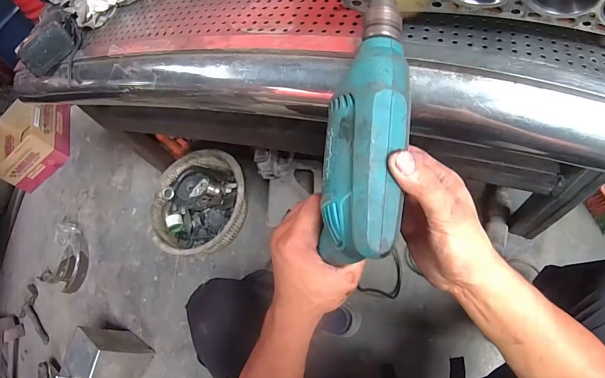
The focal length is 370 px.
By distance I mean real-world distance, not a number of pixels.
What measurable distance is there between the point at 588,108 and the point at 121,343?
112.3 centimetres

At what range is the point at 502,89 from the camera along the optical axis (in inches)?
12.54

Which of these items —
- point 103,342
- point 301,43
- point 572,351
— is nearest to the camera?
point 572,351

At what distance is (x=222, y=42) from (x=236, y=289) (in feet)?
1.05

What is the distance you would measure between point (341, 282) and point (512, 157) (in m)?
0.39

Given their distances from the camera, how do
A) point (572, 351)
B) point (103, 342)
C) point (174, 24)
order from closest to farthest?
1. point (572, 351)
2. point (174, 24)
3. point (103, 342)

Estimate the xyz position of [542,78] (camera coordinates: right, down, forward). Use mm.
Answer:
(232, -111, 301)

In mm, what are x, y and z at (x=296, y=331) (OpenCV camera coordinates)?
(-8, 131, 328)

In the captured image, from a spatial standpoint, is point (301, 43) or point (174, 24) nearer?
point (301, 43)

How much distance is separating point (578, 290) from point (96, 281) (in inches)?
51.27

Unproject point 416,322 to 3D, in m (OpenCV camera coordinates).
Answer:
(0.274, 0.331, 0.850)

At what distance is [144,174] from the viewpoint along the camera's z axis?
4.016 ft

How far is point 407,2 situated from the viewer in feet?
1.03

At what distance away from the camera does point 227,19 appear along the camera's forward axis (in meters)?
0.46

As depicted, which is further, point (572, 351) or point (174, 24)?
point (174, 24)

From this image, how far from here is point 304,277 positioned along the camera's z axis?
0.31 meters

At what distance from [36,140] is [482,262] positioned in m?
1.52

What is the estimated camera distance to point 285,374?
33.5cm

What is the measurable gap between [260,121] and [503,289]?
522 millimetres

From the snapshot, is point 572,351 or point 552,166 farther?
point 552,166

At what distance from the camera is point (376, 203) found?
244 mm

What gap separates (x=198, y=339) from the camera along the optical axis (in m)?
0.46

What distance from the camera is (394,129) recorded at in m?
0.25
